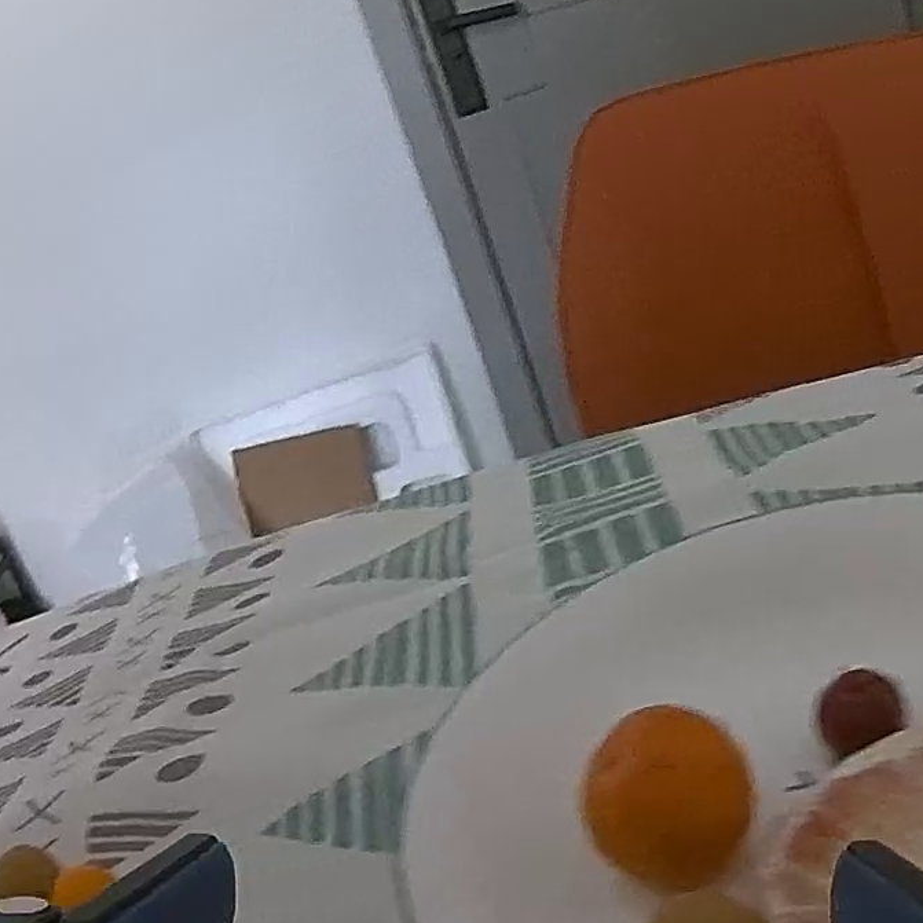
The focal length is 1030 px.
**If the image's left-right axis were kept as is, which side of the dark red fruit at (x=860, y=710) would the small orange fruit at (x=670, y=797) be on: right or left?**
left

**Which side of the dark red fruit at (x=860, y=710) is the midpoint between the small orange fruit at (x=670, y=797) and the dark red fruit at (x=860, y=710), left or right?**
left

**Which side should I shove the white plate at (x=739, y=622) from, right or left, so it slides out of the frame across the more distant side edge?**
right

